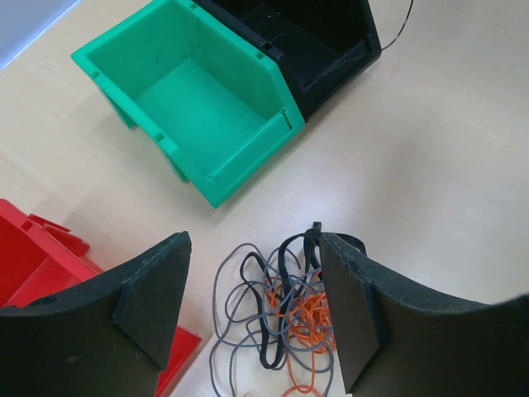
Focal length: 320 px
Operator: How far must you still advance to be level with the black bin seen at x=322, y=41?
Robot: 11.9 inches
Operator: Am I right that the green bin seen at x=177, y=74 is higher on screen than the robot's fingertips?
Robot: yes
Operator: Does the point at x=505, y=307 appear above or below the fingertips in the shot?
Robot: below
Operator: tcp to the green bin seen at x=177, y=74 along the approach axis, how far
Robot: 10.5 inches
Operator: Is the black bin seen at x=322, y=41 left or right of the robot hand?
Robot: right
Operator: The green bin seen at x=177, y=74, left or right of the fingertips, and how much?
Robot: 3.8 inches left
